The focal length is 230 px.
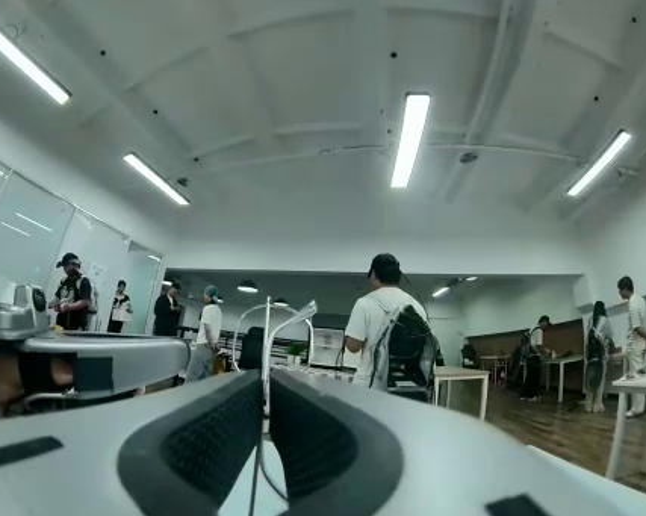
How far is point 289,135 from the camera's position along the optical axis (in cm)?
293.5

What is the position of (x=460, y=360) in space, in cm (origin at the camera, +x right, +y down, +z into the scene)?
(398.9, 281.3, 597.0)

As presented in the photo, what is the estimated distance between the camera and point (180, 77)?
188.9 centimetres

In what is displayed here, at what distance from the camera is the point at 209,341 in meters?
2.470

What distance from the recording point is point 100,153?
2.294 m

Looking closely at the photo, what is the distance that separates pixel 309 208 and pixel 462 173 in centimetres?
241.9

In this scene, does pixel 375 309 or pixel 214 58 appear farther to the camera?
pixel 214 58

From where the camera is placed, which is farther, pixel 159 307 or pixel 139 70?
pixel 159 307

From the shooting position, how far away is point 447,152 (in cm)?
291.4

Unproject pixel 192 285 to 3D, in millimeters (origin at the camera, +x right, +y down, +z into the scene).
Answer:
(-3396, 734, 5322)

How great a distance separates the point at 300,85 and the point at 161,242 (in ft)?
12.252

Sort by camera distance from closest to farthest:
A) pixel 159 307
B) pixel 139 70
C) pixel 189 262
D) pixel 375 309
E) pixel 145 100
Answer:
pixel 375 309 < pixel 139 70 < pixel 145 100 < pixel 159 307 < pixel 189 262

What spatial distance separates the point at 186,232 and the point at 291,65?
142.80 inches

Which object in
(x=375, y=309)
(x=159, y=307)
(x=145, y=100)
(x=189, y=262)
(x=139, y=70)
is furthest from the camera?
(x=189, y=262)

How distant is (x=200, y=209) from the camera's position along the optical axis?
4.217 meters

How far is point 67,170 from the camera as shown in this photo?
179.1 centimetres

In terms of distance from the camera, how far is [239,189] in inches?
157.36

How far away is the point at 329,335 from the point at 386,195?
2.486 metres

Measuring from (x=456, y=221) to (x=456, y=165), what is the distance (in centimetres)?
98.0

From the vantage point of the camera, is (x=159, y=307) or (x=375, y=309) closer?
(x=375, y=309)

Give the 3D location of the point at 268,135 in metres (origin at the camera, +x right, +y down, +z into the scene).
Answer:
(-0.695, -1.723, 2.901)

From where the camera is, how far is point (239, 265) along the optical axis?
3.748 meters

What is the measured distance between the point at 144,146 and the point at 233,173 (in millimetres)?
1552
